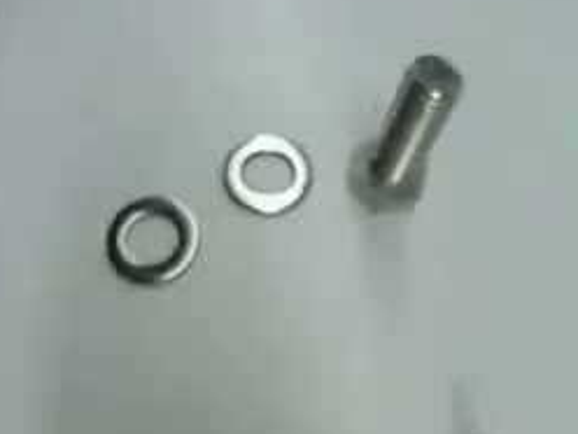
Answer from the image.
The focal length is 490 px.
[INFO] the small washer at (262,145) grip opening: 0.034 m
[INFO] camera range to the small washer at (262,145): 0.201 m
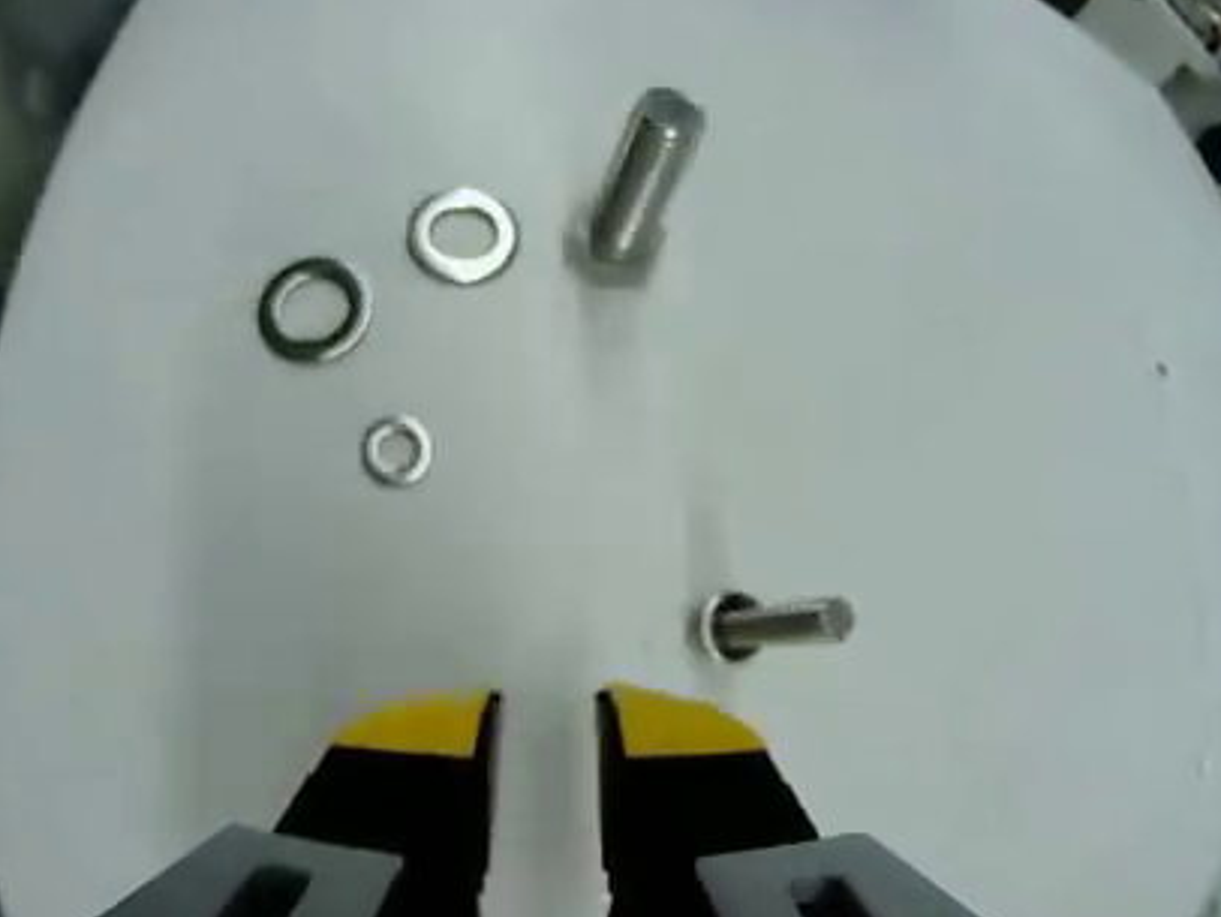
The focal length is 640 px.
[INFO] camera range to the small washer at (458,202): 0.201 m
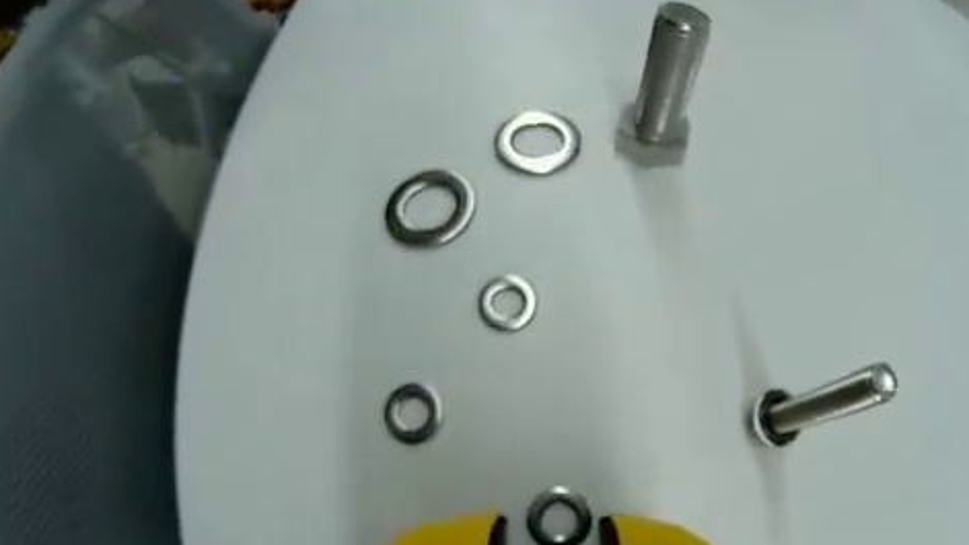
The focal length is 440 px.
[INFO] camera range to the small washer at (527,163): 0.165 m
